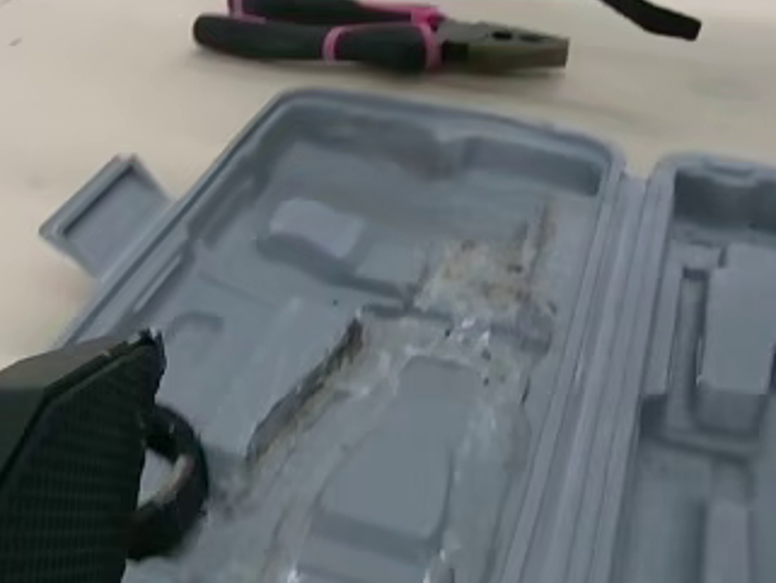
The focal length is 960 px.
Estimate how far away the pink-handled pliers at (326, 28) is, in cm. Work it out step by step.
True size ≈ 15.2 cm
Opposite edges: (197, 17), (566, 49)
Size in pixels = √((566 − 197)² + (49 − 17)²) = 370 px
Distance from the camera = focal length × true size / size in pixels = 960 × 15.2 / 370 = 39.4 cm
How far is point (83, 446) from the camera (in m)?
0.08
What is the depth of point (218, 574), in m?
0.19
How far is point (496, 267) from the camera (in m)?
0.27
